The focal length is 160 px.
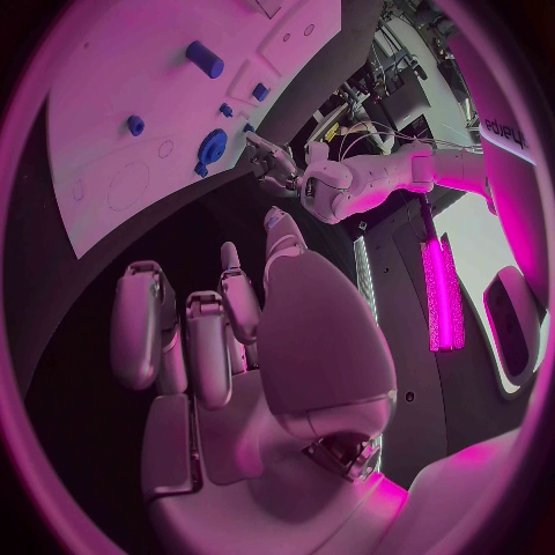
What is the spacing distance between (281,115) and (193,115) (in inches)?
12.71

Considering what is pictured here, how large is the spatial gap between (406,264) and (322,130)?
162.2 centimetres

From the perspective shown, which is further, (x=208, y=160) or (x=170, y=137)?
(x=208, y=160)

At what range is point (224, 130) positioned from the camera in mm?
233

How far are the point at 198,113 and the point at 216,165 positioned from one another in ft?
0.557

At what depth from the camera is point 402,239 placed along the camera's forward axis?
5.780 ft

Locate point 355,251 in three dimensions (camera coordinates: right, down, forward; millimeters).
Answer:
(1480, -383, 2581)

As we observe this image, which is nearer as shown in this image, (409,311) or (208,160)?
(208,160)

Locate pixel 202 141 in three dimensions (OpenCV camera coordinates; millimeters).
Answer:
(-121, -186, 210)

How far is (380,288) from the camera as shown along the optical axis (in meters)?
1.721

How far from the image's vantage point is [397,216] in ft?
6.798

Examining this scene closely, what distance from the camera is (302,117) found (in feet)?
1.618

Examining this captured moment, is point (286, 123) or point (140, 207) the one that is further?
point (286, 123)

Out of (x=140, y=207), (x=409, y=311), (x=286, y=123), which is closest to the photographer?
(x=140, y=207)

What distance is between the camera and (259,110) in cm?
25.9

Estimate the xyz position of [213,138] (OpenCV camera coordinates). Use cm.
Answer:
(-10.4, -19.1, 21.2)

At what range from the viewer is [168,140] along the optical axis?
146 mm

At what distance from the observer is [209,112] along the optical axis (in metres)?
0.170

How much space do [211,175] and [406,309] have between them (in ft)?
6.246

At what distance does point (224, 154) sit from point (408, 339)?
1.795 metres

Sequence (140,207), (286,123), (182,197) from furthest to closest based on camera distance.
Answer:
1. (286,123)
2. (182,197)
3. (140,207)

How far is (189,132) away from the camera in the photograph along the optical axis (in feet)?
0.552

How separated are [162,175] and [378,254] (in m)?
2.568
